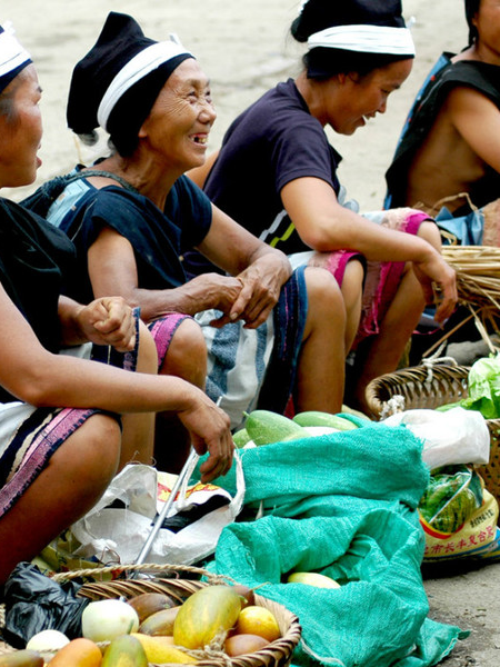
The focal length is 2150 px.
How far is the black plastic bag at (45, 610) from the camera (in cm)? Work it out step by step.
Opposite edges: (1, 600), (90, 600)
True span ≈ 19.4 cm
Span in pixels = 90 − 1 = 89 px
Depth = focal length × true span ÷ span in pixels = 2150 × 19.4 ÷ 89 = 468.7 cm
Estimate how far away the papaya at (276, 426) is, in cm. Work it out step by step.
Opposite edges: (249, 438), (303, 428)
True span ≈ 16.3 cm
Span in pixels = √((303 − 249)² + (438 − 428)²) = 55 px
Depth = focal length × true span ÷ span in pixels = 2150 × 16.3 ÷ 55 = 637.2 cm
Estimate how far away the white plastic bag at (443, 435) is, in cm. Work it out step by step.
Opposite edges: (383, 423), (480, 414)
True span ≈ 28.8 cm
Span in pixels = √((480 − 383)² + (423 − 414)²) = 97 px
Depth = focal length × true span ÷ span in pixels = 2150 × 28.8 ÷ 97 = 638.4 cm
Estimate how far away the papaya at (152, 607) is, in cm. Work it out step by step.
Opposite edges: (138, 616), (174, 600)
True span ≈ 8.6 cm
Span in pixels = √((174 − 138)² + (616 − 600)²) = 39 px
Depth = focal length × true span ÷ span in pixels = 2150 × 8.6 ÷ 39 = 474.1 cm
